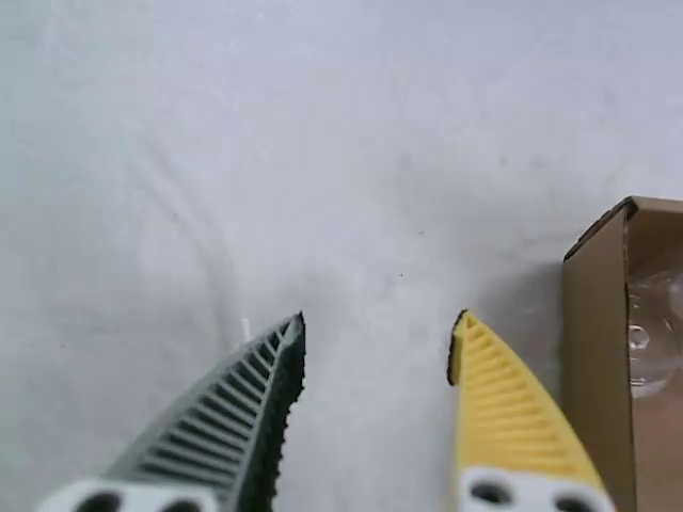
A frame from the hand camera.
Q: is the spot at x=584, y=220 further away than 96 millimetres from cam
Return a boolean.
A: True
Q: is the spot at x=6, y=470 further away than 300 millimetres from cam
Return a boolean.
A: False
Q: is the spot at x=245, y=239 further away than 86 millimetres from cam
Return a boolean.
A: True
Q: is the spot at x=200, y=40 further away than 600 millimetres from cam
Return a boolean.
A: False
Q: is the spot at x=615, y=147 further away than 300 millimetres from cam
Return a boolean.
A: False
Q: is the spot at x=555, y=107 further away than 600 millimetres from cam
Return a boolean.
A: False
